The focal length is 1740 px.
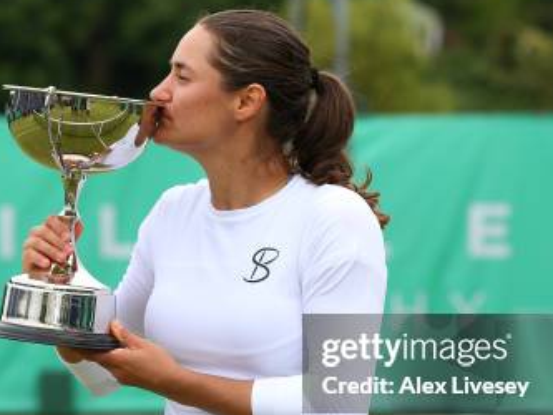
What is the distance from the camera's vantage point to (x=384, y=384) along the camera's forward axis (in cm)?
352

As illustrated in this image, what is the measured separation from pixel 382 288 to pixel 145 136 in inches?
21.4

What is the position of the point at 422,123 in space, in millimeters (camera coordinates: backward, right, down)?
(-11594, 966, -554)

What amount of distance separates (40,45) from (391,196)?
32.3 m

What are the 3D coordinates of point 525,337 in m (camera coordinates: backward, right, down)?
(-4.24, 0.60, 0.32)

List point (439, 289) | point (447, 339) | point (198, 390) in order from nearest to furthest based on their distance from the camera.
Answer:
point (198, 390) < point (447, 339) < point (439, 289)

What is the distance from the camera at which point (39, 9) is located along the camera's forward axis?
43234mm

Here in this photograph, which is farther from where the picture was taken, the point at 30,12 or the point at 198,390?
the point at 30,12

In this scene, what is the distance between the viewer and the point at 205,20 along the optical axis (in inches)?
125

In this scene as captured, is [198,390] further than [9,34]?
No

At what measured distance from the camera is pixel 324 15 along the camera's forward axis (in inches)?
1178

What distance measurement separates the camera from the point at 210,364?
304cm

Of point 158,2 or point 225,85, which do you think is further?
point 158,2

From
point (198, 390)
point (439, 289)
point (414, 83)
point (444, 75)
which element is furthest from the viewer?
point (444, 75)

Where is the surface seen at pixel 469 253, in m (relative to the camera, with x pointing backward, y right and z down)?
(-11.49, 1.26, 0.30)

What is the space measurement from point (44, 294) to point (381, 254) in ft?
2.19

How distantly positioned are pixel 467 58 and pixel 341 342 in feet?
169

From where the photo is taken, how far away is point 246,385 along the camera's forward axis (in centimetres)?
296

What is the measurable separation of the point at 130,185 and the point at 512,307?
8.57ft

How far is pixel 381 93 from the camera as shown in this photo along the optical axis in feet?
98.4

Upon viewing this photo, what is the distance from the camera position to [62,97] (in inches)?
128

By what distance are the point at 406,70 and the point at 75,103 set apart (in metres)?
27.8

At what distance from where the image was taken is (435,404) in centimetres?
368
